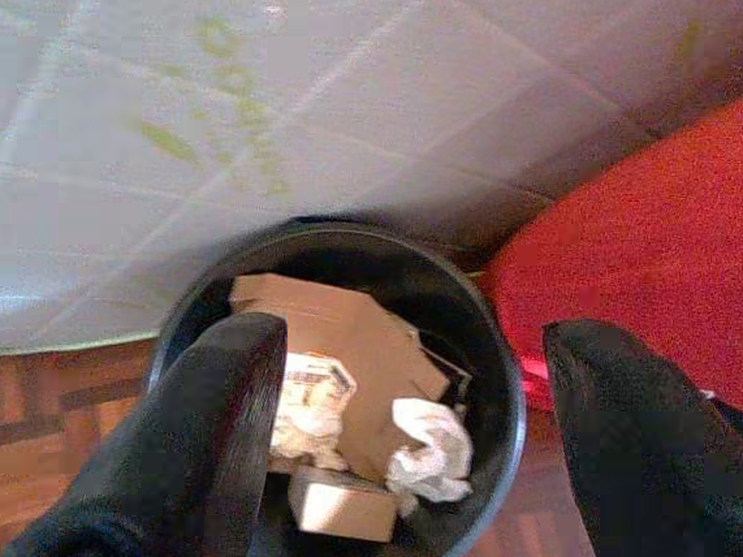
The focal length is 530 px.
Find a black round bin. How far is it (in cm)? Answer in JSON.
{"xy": [500, 387], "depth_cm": 43.2}
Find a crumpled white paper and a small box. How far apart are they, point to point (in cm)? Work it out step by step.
Crumpled white paper: at (430, 453), depth ≈ 45.0 cm
Small box: at (346, 506), depth ≈ 45.7 cm
Difference across the image ≈ 8.7 cm
Depth difference = 45.7 − 45.0 = 0.7 cm
Total distance = √(difference across the image² + depth difference²) = √(8.7² + 0.7²) = 8.7 cm
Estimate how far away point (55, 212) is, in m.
0.329
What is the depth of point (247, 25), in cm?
21.2
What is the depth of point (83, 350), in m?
0.685
